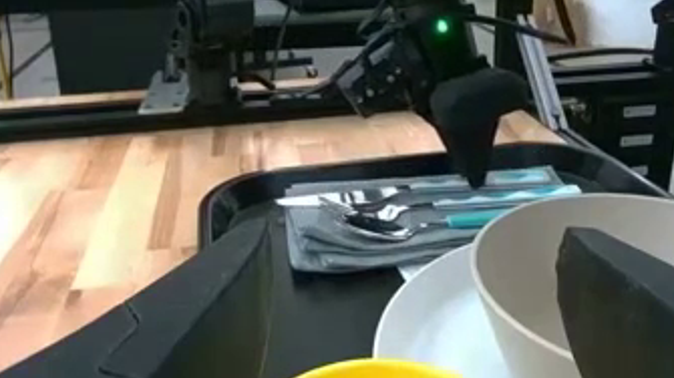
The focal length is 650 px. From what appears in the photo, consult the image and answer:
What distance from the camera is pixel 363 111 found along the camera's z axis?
1.613 feet

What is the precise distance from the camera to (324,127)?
0.747 meters

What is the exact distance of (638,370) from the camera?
0.266 ft

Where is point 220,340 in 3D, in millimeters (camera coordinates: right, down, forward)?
(-14, 18, 79)

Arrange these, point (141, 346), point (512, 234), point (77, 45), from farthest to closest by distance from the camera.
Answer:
point (77, 45) > point (512, 234) > point (141, 346)

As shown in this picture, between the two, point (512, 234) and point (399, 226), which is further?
point (399, 226)

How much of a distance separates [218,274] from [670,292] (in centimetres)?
5.5

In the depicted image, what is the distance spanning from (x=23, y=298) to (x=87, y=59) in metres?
2.367

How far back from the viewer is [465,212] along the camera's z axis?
509mm

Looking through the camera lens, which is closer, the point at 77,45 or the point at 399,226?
the point at 399,226

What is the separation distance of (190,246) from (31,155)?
304 mm

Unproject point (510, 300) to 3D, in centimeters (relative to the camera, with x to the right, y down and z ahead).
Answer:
(9.9, 6.3, 37.4)

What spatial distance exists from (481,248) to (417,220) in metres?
0.156

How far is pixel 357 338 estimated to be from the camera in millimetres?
393

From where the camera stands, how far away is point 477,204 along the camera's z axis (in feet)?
1.696

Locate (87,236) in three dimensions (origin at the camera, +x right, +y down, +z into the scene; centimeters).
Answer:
(-19.8, 3.7, 52.9)

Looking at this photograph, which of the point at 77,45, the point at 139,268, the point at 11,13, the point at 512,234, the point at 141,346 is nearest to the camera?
the point at 141,346

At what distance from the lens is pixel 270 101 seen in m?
0.776

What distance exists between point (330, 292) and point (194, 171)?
0.845ft

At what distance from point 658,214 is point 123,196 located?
0.442 meters

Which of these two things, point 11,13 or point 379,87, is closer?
point 379,87

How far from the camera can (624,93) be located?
2.755ft

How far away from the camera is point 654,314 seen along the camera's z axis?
7.6 centimetres
